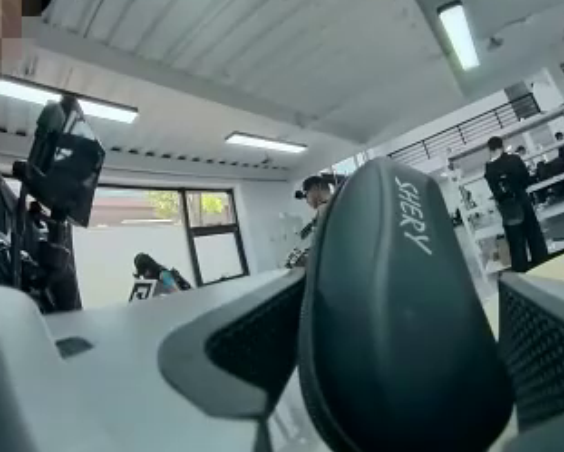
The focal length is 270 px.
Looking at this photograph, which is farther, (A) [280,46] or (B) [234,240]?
(B) [234,240]

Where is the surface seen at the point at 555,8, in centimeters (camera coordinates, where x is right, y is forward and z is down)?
(279.3, 127.3, -225.1)

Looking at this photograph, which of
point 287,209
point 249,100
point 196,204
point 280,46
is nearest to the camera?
point 280,46

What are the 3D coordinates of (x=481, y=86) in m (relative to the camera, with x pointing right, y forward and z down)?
(2.870, 2.936, -1.995)

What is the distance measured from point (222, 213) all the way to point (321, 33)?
3580 mm

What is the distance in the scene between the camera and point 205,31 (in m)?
1.84

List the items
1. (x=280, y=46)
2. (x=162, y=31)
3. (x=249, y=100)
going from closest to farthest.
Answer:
(x=162, y=31) < (x=280, y=46) < (x=249, y=100)

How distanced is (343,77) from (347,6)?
3.358 ft

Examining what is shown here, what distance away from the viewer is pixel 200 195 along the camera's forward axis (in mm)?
4782

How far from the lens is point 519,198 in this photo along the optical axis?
210.6 cm

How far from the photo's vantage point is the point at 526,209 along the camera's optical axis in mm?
2077

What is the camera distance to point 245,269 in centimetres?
507.3

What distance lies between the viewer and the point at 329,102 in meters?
3.17

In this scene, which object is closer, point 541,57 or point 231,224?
point 541,57

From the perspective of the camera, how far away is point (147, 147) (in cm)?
366.0

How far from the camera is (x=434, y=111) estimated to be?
139.93 inches

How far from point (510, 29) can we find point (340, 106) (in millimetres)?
2386

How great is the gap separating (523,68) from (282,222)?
4671 mm

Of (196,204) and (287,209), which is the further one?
(287,209)

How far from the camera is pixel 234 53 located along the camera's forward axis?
6.962 feet

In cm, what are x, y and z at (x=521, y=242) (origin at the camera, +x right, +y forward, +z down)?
(237.0, 217.5, 34.7)

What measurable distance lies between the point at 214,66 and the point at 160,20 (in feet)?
2.15

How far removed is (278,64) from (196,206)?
2929mm
